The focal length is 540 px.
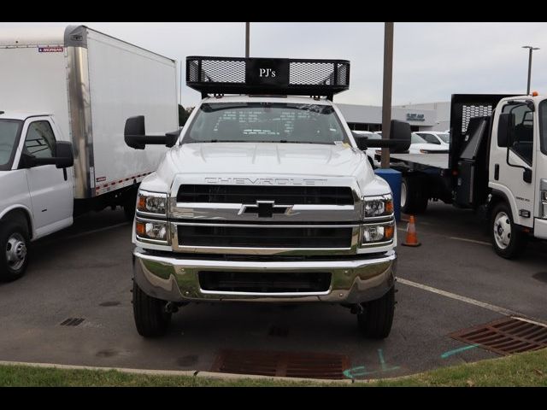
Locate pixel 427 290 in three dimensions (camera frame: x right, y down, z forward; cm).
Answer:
(182, 102, 635)

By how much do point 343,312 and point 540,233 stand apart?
325cm

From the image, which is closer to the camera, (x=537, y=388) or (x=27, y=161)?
(x=537, y=388)

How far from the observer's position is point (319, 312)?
18.1ft

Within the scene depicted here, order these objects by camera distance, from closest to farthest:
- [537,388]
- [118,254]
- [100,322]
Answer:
1. [537,388]
2. [100,322]
3. [118,254]

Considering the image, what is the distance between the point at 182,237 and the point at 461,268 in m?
4.79

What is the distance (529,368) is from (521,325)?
4.98 ft

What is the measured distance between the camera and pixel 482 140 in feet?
29.7

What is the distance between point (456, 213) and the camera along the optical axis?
12672 mm

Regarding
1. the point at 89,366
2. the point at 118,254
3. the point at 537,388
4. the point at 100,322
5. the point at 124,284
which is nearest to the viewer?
the point at 537,388

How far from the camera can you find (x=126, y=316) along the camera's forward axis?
17.6 feet

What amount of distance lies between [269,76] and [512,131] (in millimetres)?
3638

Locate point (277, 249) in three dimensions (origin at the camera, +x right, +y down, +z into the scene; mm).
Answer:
(28, 332, 3973)

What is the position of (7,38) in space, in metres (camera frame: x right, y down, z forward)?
(-3.87, -2.43, 7.80)

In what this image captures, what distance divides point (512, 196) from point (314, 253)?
15.9 ft

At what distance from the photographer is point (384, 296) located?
4473 mm

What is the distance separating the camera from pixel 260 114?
18.7ft

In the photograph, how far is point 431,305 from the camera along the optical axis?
5832 millimetres

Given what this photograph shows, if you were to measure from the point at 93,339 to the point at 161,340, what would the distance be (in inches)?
24.3

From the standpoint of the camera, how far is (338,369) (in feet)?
13.8

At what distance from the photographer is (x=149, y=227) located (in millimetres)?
4055

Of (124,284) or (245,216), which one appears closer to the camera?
(245,216)

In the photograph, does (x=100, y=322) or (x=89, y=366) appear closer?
(x=89, y=366)
